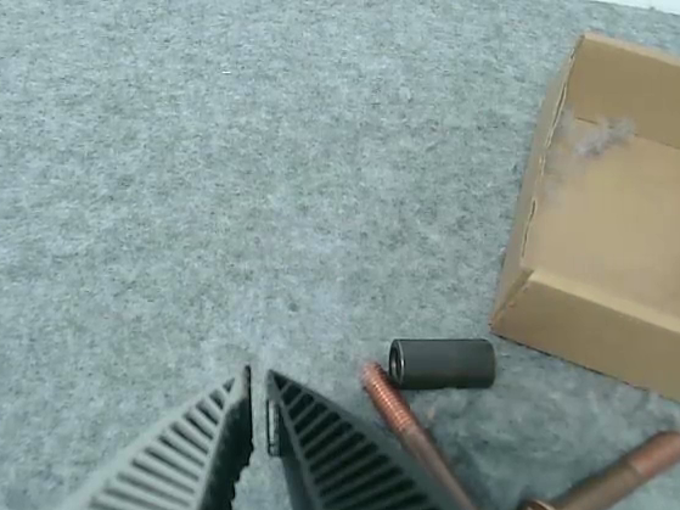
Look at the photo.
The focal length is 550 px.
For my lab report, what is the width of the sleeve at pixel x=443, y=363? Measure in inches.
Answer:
Around 0.7in
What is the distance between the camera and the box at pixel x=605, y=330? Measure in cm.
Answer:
Around 18.7cm
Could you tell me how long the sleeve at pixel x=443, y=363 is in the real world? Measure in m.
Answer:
Around 0.037m
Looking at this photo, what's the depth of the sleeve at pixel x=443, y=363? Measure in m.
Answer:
Around 0.187m
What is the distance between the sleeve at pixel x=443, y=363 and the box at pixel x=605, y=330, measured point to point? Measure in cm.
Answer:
Around 5.6cm
